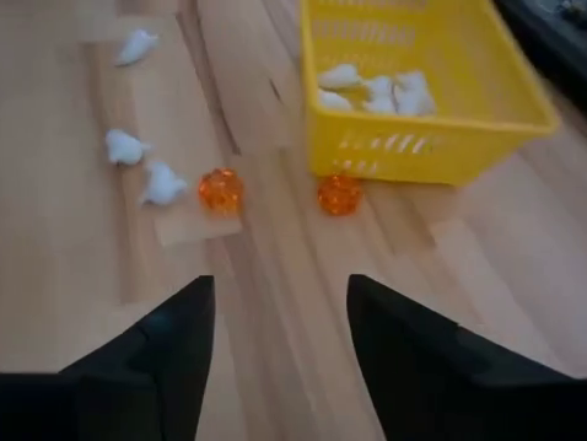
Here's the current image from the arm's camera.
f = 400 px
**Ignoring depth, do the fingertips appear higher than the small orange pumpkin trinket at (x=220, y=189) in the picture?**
No.

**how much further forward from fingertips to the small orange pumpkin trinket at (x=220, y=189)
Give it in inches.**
Approx. 4.1 inches.

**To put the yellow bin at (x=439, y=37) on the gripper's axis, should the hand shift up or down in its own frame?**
Up.

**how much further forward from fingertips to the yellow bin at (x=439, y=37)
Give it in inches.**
Approx. 7.9 inches.

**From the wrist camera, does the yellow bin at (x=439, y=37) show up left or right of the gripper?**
Right.

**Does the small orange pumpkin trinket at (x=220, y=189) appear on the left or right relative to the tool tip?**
Left.

